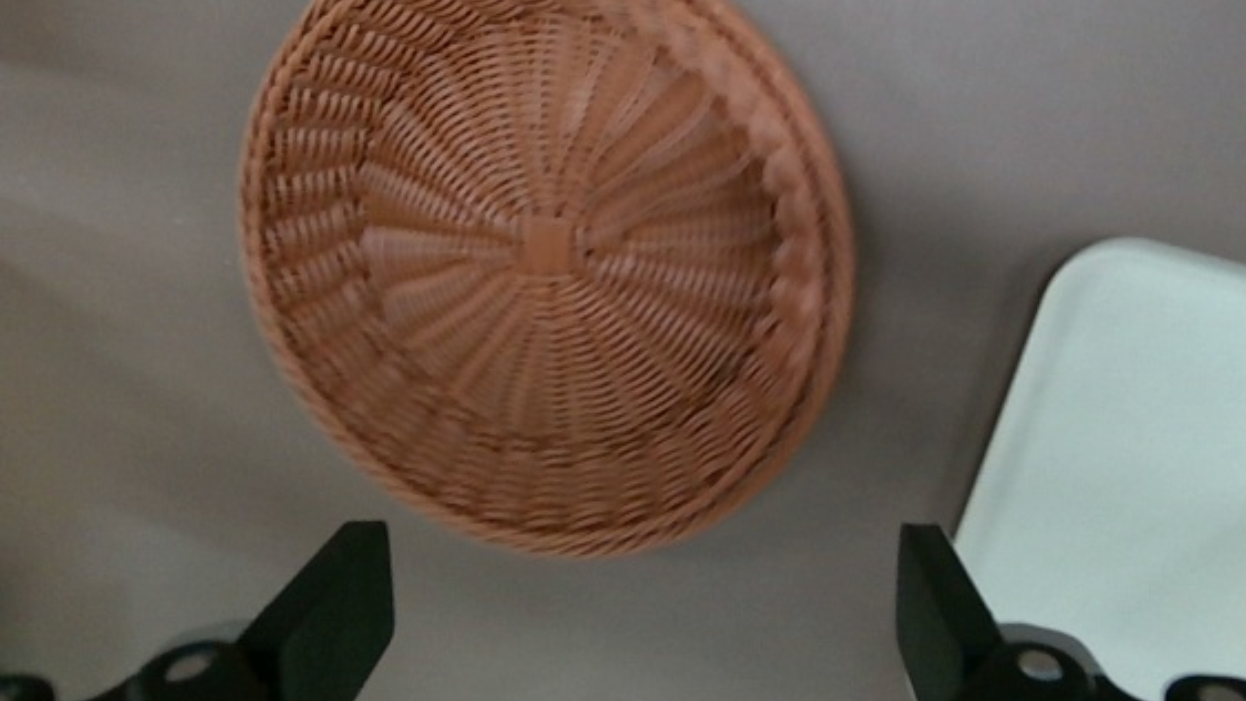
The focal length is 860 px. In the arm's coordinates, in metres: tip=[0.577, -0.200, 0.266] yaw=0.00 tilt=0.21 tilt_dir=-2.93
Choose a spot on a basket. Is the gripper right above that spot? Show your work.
Basket: at (548, 236)
Going straight down, the gripper lands at: (791, 268)
Gap right in the image ≈ -0.121 m
Gap up in the image ≈ 0.008 m
Image right, in the arm's axes = (cos(yaw), sin(yaw)) = (cos(0.00), sin(0.00)) = (1.000, 0.000)
Image up, in the arm's axes = (-sin(yaw), cos(yaw)) = (0.000, 1.000)
Move = gap right × image right + gap up × image up = -0.121 × (1.000, 0.000) + 0.008 × (0.000, 1.000) = (-0.121, 0.008) m
New position = tip + move = (0.577, -0.200) + (-0.121, 0.008) = (0.456, -0.192) m
Length of the move = √((-0.121)² + 0.008²) = 0.121 m
Lined up (within 0.02 m)? 0.121 ≥ 0.02, so no
